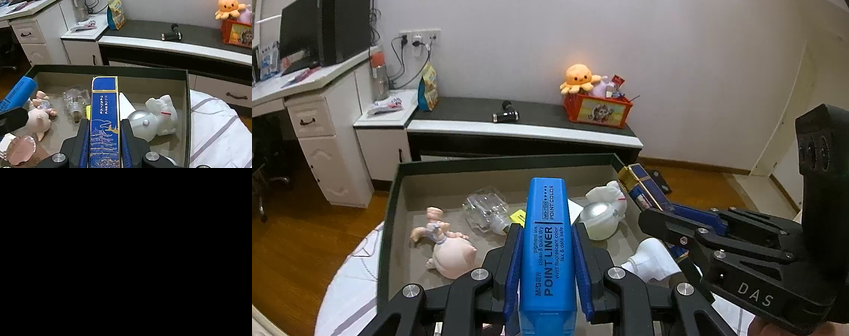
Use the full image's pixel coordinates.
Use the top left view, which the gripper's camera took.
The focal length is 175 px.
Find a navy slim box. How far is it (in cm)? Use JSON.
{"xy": [105, 130], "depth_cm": 10.8}
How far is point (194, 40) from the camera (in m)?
0.930
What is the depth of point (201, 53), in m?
0.827
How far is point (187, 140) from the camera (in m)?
0.162
